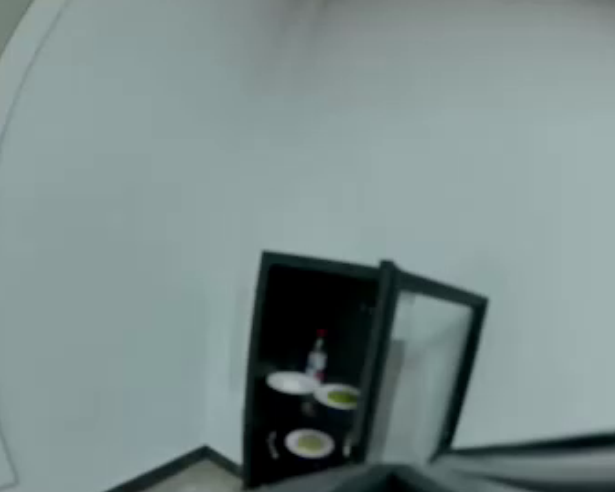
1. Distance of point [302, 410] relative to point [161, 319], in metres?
approx 0.678 metres
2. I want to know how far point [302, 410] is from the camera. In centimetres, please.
That's 92.0 centimetres.
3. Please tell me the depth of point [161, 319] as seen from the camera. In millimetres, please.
Point [161, 319] sits about 1100 millimetres away.
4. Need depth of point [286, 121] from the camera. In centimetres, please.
Around 135.3 centimetres.
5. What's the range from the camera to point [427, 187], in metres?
The depth is 0.938 metres.
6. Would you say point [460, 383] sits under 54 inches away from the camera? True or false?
true
